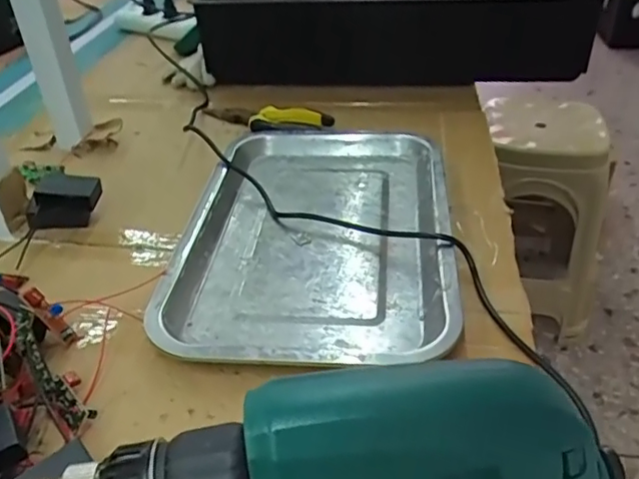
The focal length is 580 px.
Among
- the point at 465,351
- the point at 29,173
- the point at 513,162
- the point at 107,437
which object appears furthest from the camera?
the point at 513,162

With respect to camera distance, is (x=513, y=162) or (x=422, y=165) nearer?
(x=422, y=165)

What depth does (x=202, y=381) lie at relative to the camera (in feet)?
1.212

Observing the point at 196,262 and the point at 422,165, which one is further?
the point at 422,165

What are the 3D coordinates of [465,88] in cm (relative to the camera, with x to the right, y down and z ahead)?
(17.0, -17.6, 67.7)

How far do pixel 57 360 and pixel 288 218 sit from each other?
208mm

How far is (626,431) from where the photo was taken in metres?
1.255

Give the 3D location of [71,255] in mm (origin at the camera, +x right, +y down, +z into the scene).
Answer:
(-209, 13, 489)

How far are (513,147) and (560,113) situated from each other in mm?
254

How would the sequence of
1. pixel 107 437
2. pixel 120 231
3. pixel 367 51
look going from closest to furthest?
pixel 107 437, pixel 120 231, pixel 367 51

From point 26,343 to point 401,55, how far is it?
2.265ft

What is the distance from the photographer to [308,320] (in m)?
0.407

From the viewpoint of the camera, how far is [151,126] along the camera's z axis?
68.9cm

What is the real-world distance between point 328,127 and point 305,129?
0.026 m

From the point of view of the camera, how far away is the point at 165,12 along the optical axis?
94.8 cm

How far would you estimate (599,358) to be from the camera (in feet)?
4.687

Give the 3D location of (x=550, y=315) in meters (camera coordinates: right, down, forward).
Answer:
(0.579, 0.190, 1.454)

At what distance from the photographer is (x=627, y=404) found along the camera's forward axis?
1.314 m

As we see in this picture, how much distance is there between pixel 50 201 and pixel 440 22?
0.530 m

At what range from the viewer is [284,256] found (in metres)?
0.462

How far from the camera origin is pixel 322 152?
595 mm

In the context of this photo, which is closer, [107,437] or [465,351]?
[107,437]

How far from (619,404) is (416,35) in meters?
0.993
